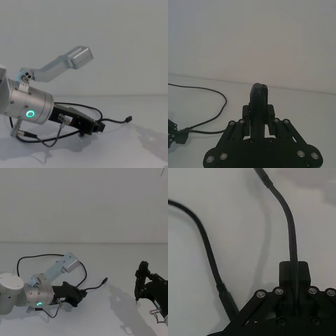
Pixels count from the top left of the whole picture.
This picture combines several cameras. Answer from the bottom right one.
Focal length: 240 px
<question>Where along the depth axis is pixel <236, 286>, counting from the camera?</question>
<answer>around 19.9 cm</answer>
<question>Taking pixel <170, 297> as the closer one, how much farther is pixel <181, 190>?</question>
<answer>around 3.9 cm</answer>
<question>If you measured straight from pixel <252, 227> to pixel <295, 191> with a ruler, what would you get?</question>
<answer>around 5.7 cm</answer>
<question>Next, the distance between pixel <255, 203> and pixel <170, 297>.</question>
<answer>around 11.1 cm</answer>
